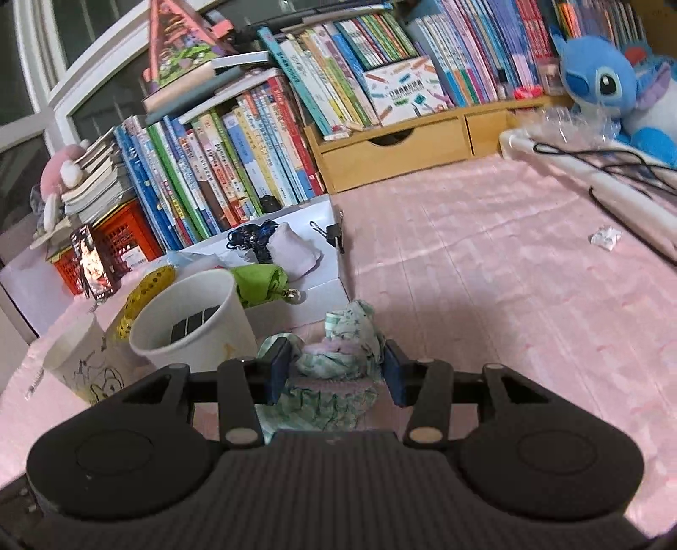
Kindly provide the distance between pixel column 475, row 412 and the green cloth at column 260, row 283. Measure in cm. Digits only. 18.9
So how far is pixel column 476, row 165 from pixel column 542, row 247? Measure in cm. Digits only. 24.2
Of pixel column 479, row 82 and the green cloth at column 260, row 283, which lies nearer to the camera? green cloth at column 260, row 283
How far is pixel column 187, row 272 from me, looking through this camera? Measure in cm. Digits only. 32.2
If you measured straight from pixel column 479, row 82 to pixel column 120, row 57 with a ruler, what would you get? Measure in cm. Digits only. 83.6
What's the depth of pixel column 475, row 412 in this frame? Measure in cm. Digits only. 14.3
